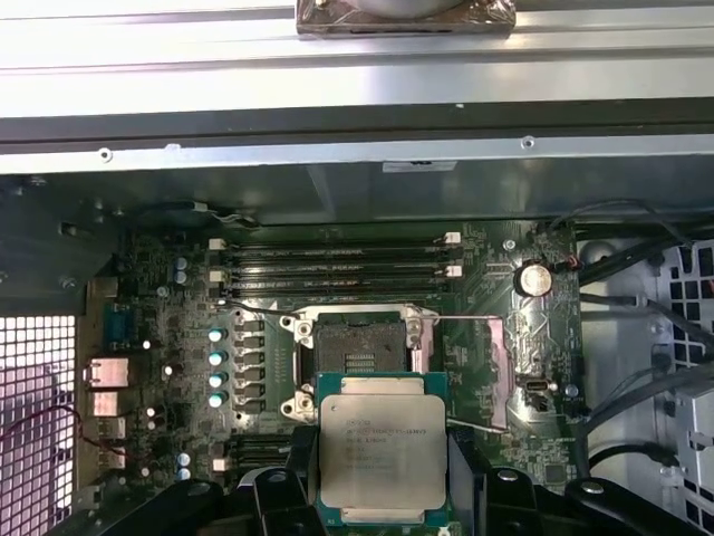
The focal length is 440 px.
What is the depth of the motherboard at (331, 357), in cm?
26.9
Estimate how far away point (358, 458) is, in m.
0.152
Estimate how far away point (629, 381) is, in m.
0.293
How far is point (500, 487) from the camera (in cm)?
10.8
